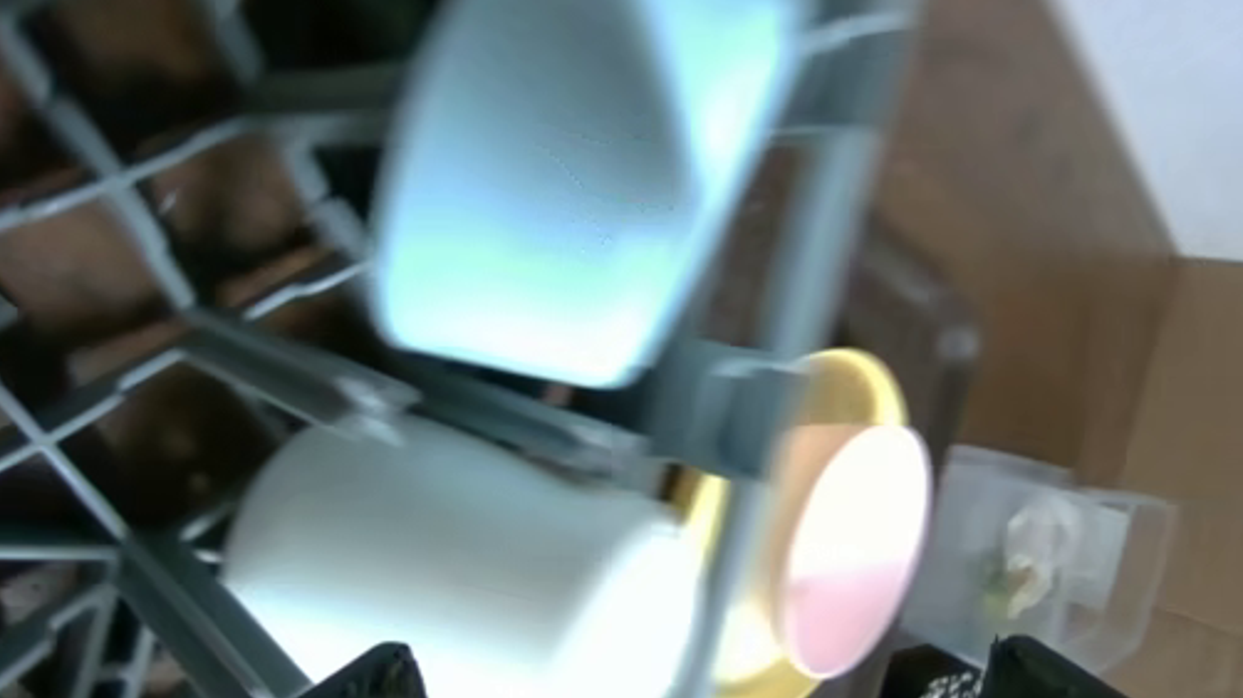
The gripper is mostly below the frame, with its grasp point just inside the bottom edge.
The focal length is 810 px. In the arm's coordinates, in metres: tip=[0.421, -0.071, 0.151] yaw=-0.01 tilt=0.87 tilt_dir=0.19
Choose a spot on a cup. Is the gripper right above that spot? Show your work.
Cup: at (424, 543)
Spot straight below the gripper: (207, 407)
Offset right in the image ≈ 0.016 m
Offset up in the image ≈ -0.019 m
Image right, in the arm's axes = (cos(yaw), sin(yaw)) = (cos(-0.01), sin(-0.01)) = (1.000, -0.010)
Image up, in the arm's axes = (-sin(yaw), cos(yaw)) = (0.010, 1.000)
Move = offset right × image right + offset up × image up = 0.016 × (1.000, -0.010) + (-0.019) × (0.010, 1.000) = (0.016, -0.019) m
New position = tip + move = (0.421, -0.071) + (0.016, -0.019) = (0.437, -0.090) m
Distance to move = √(0.016² + (-0.019)²) = 0.025 m
Lined up (within 0.02 m)? 0.025 ≥ 0.02, so no
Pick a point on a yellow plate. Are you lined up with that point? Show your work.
Yellow plate: at (853, 392)
Spot straight below the gripper: (207, 407)
Offset right in the image ≈ 0.287 m
Offset up in the image ≈ -0.057 m
Image right, in the arm's axes = (cos(yaw), sin(yaw)) = (cos(-0.01), sin(-0.01)) = (1.000, -0.010)
Image up, in the arm's axes = (-sin(yaw), cos(yaw)) = (0.010, 1.000)
Move = offset right × image right + offset up × image up = 0.287 × (1.000, -0.010) + (-0.057) × (0.010, 1.000) = (0.286, -0.060) m
New position = tip + move = (0.421, -0.071) + (0.286, -0.060) = (0.707, -0.131) m
Distance to move = √(0.286² + (-0.060)²) = 0.292 m
Lined up (within 0.02 m)? 0.292 ≥ 0.02, so no
